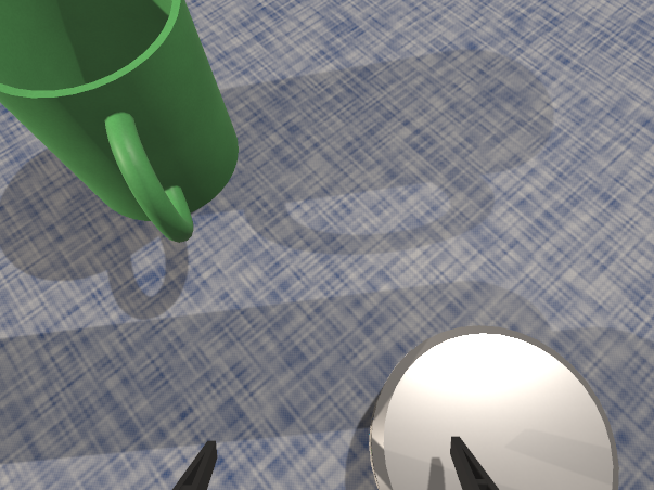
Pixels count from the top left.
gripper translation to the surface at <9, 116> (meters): left 0.184; up 0.103; forward 0.155
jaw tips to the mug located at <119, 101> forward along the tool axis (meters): 0.048
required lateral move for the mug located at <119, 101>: left
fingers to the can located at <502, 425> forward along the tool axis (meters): 0.013
